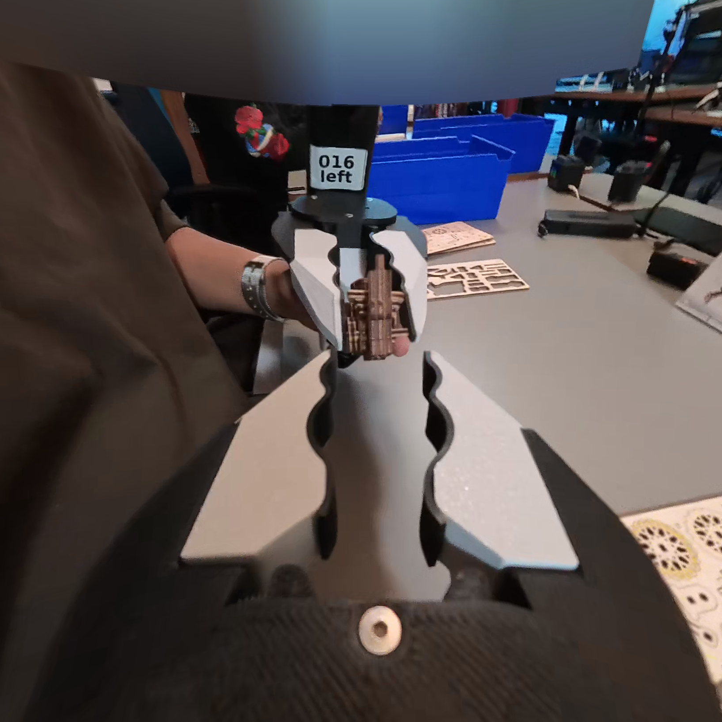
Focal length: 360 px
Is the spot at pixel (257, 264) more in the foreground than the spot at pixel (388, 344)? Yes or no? No.
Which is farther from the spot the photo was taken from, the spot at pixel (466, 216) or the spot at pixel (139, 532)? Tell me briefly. The more distant is the spot at pixel (466, 216).
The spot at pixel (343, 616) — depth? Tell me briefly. Looks like 49 mm.
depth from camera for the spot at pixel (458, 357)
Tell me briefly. It's 340 mm away.
